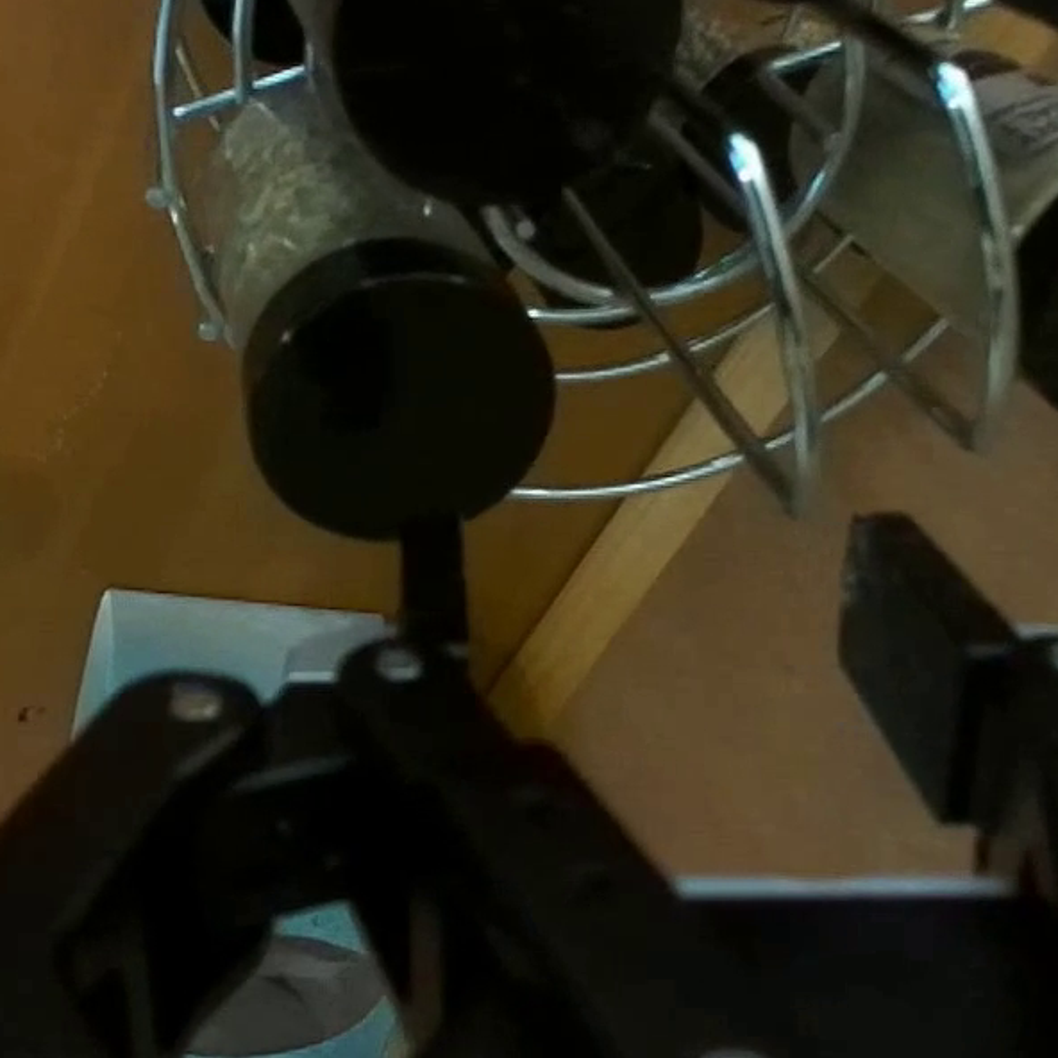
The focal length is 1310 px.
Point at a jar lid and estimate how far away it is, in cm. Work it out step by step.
Pixel: (397, 365)
Edge pixels: (247, 425), (544, 346)
Size in the image = sqrt((544 - 247)^2 + (425 - 346)^2) = 307 px
Physical size ≈ 4.0 cm
Depth = focal length * physical size / size in the image = 1310 * 4.0 / 307 = 17.1 cm
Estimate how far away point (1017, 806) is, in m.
0.11
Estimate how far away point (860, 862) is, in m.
0.34
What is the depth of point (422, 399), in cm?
17.0
